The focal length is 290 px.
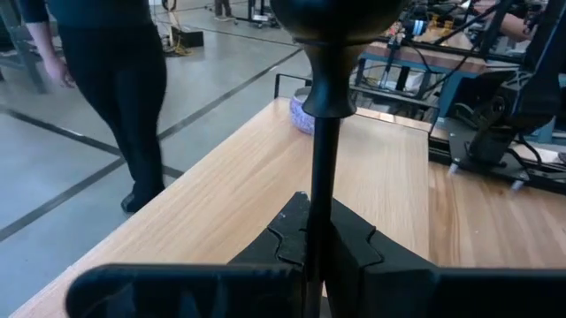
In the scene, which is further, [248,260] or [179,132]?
[179,132]

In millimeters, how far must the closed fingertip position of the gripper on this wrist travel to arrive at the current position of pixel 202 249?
101

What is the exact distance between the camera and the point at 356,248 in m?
0.066

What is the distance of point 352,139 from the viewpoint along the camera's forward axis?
31.7cm

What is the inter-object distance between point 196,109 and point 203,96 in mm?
309

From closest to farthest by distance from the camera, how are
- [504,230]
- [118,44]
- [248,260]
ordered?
[248,260], [504,230], [118,44]

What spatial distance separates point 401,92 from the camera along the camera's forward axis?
257.9 cm

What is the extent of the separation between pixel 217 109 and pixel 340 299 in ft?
8.808

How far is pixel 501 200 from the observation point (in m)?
0.489

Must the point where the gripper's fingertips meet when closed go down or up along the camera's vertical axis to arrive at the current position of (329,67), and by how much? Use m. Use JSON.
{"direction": "up", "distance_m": 0.042}

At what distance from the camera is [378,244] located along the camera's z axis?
2.67 inches

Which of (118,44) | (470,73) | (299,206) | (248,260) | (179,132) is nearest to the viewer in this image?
(248,260)

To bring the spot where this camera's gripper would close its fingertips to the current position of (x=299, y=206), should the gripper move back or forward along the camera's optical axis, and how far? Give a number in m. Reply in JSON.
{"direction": "back", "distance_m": 0.018}

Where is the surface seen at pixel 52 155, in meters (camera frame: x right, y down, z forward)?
(-1.538, -0.039, 1.878)

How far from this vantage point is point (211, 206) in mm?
213

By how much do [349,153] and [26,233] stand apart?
1725 mm

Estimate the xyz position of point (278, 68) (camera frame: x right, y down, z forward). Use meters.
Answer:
(-0.086, -1.213, 3.719)

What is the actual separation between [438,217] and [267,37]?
16.969 ft

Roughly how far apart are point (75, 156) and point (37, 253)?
80.7 cm

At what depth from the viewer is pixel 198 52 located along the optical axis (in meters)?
4.045

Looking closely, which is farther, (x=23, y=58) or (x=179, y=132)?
(x=23, y=58)

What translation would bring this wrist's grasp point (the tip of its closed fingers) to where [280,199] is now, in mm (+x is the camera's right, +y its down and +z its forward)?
(-13, 10, 117)

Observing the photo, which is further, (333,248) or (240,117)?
(240,117)

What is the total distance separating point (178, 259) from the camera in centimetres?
17.3

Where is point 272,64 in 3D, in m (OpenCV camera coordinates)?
(-0.163, -1.335, 3.907)

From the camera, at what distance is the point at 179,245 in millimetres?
182

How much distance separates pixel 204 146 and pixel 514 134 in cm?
190.1
